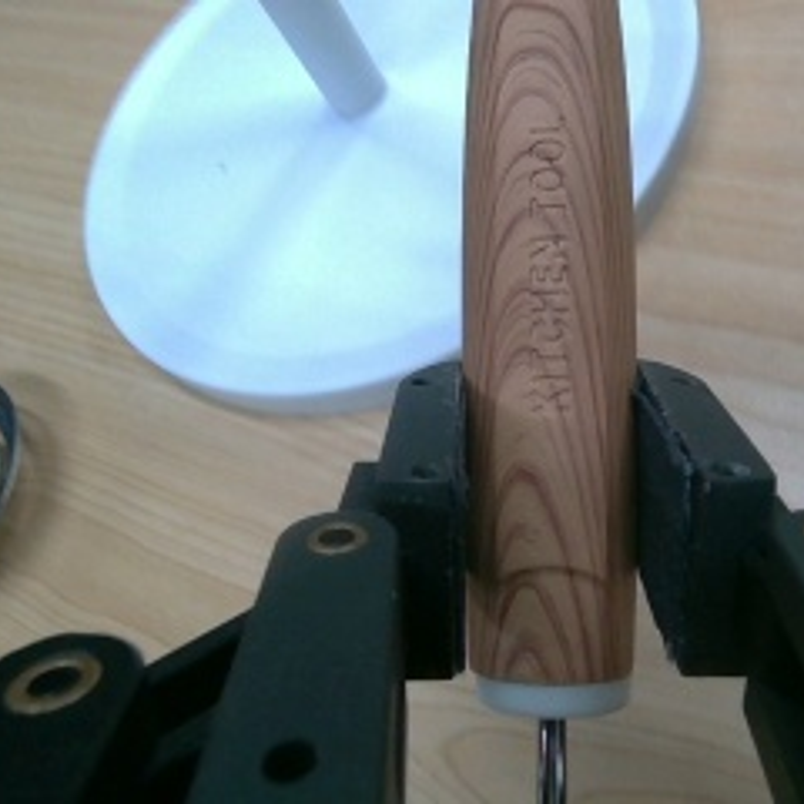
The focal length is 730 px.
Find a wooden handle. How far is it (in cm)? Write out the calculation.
Position in the image: (547, 340)
Edge pixels: (463, 343), (634, 343)
Apparent size = 634 - 463 = 171 px
True size ≈ 2.2 cm
Depth = focal length · true size / apparent size = 730 · 2.2 / 171 = 9.4 cm
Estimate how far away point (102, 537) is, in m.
0.206
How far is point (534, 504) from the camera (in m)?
0.090
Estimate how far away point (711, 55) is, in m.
0.207
